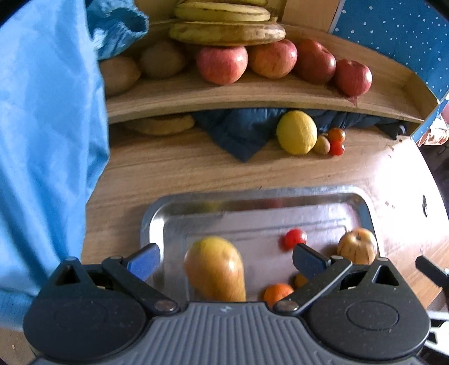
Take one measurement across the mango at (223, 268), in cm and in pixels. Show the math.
Real size ≈ 5.4 cm
Edges: (185, 272), (244, 267)
Size in pixels = √((244 - 185)² + (272 - 267)²) = 59 px
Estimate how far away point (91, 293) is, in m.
0.056
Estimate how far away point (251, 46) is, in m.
0.221
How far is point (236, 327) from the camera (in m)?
0.050
